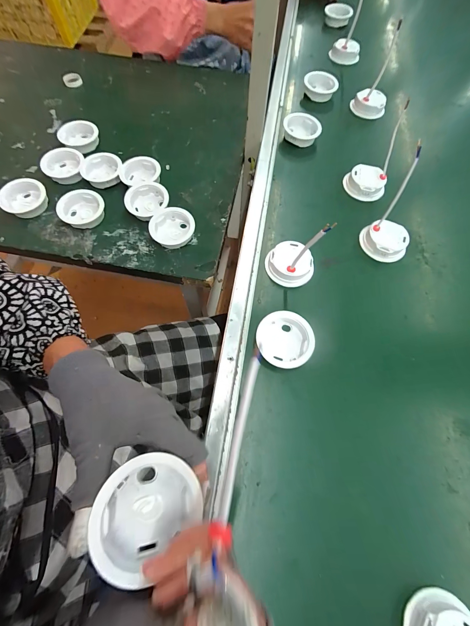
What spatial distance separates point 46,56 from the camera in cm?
68.2

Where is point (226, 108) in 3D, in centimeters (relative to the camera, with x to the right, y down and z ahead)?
(-2.0, -48.7, 62.8)

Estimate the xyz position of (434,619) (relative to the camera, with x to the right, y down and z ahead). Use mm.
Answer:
(181, 279, 240)

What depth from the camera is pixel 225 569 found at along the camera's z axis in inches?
4.95

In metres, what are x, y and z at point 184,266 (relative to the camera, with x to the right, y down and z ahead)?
(-0.084, -0.076, 0.435)

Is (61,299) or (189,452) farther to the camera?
(61,299)

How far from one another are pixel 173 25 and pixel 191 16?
50 mm

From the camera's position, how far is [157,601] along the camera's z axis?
5.91 inches

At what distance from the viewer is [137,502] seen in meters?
0.20

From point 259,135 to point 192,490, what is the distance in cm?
58.6

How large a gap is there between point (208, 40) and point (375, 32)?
49.4 cm

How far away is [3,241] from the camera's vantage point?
1.470 feet

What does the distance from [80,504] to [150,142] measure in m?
0.64

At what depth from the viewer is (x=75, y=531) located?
0.17 m

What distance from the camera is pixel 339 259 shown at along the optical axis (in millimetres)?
426

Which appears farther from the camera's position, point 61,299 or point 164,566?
point 61,299

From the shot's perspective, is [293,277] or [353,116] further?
[353,116]

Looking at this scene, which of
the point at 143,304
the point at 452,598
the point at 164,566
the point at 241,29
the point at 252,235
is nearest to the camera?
the point at 164,566

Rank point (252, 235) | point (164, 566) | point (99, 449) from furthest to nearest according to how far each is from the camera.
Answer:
point (252, 235)
point (99, 449)
point (164, 566)

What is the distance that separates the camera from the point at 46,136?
0.56 metres

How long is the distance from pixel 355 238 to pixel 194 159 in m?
0.35

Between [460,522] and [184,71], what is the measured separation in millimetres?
1012

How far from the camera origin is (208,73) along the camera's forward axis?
0.68m
